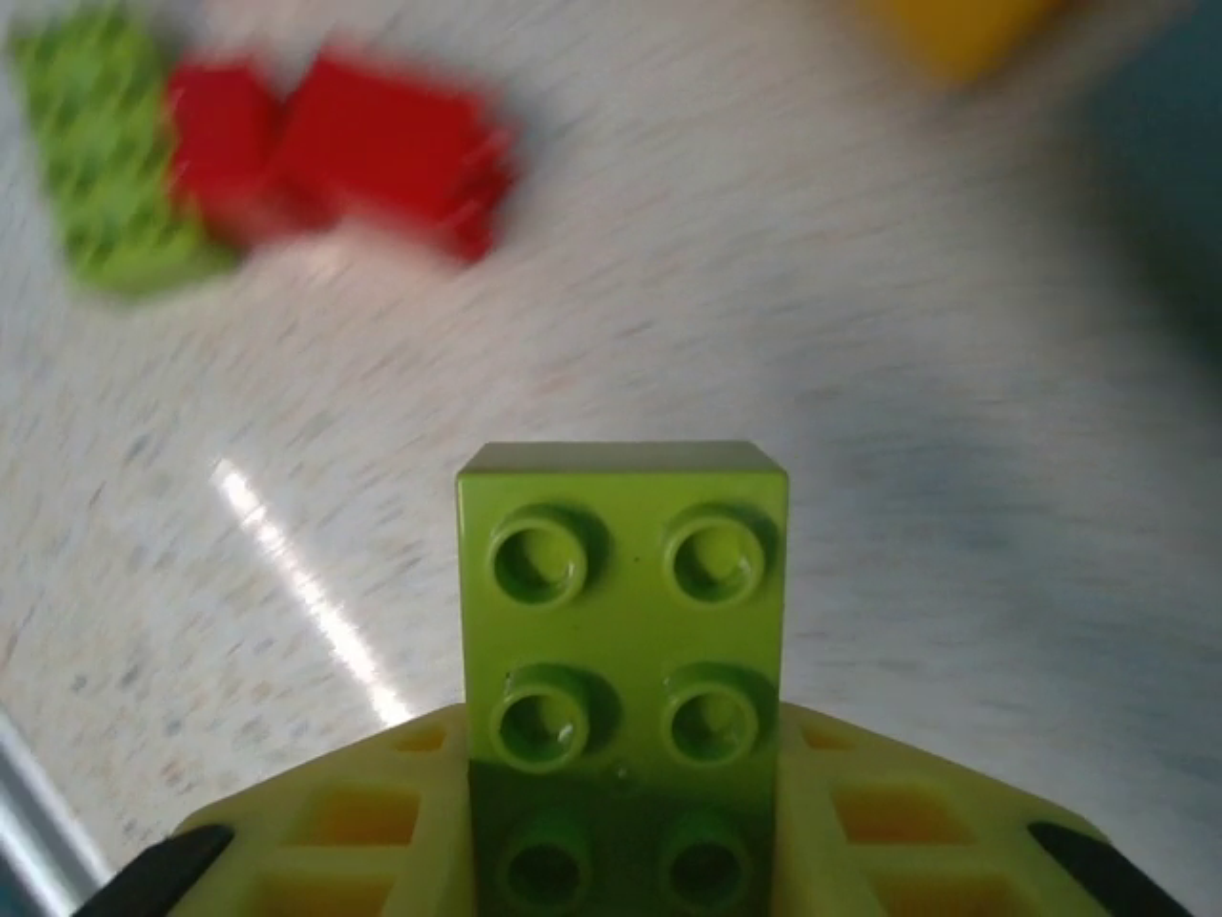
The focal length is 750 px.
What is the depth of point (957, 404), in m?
0.181
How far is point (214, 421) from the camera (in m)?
0.186
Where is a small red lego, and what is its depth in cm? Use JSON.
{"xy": [226, 113], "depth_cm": 15.6}
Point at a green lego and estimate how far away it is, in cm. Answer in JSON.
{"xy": [86, 67], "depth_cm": 16.9}
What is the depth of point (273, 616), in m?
0.185
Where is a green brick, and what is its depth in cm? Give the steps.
Pixel: (621, 564)
Edge pixels: (466, 680), (778, 680)
Span in pixels = 778 - 466 = 312 px
Real span ≈ 2.9 cm
Depth = focal length × real span / span in pixels = 750 × 2.9 / 312 = 7.0 cm
